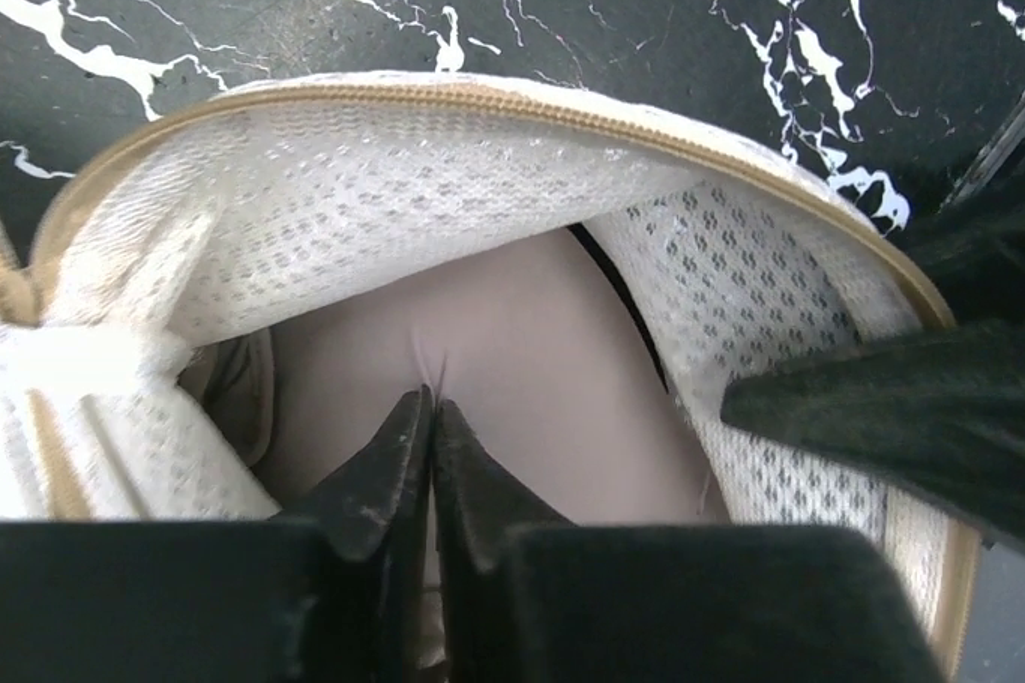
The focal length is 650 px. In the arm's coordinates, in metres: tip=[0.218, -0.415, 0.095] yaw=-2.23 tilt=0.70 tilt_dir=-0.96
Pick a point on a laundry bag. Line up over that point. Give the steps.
Laundry bag: at (6, 412)
Going straight down, the gripper lands at: (403, 371)
Gap right in the image: about -0.083 m
Gap up in the image: about 0.009 m (measured parallel to the ground, though from here the point appears below the landing spot)
Image right, in the arm's axes = (cos(yaw), sin(yaw)) = (cos(-2.23), sin(-2.23)) = (-0.612, -0.790)
Image up, in the arm's axes = (-sin(yaw), cos(yaw)) = (0.790, -0.612)
Move = gap right * image right + gap up * image up = -0.083 * (-0.612, -0.790) + 0.009 * (0.790, -0.612) = (0.058, 0.060) m
Target = tip + move = (0.218, -0.415) + (0.058, 0.060) = (0.276, -0.355) m
Length of the move = sqrt(0.058^2 + 0.060^2) = 0.083 m
Lined up already (within 0.02 m)? 0.083 >= 0.02, so no
